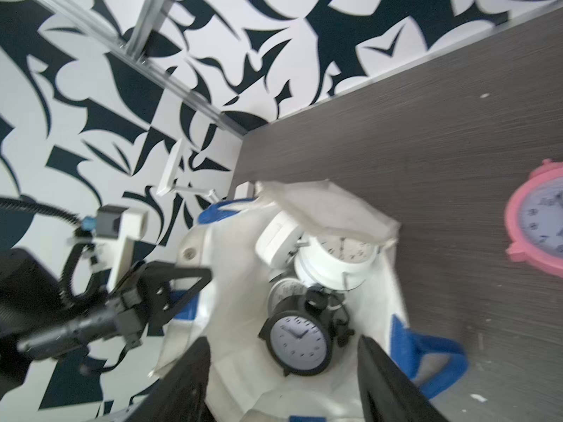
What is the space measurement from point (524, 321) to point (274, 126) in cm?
73.0

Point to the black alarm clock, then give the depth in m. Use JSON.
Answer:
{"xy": [300, 341], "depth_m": 0.349}

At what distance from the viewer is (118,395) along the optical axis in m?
0.707

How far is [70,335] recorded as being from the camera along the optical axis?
0.266 m

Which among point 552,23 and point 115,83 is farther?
point 115,83

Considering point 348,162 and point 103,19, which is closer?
point 348,162

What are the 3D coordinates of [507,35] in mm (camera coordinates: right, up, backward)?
(358, 258, -364)

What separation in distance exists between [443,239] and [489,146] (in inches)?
5.57

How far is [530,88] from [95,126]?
964 mm

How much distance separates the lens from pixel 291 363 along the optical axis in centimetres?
35.6

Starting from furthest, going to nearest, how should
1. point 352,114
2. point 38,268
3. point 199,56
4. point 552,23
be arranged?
point 199,56, point 352,114, point 552,23, point 38,268

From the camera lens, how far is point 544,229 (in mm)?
241

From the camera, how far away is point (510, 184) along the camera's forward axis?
0.304 m

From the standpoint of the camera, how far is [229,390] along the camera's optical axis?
277mm

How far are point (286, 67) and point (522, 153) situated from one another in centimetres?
52.3

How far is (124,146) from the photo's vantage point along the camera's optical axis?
743mm

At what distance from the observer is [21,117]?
0.609 m

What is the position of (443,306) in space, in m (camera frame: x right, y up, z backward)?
(0.222, -0.122, -0.314)
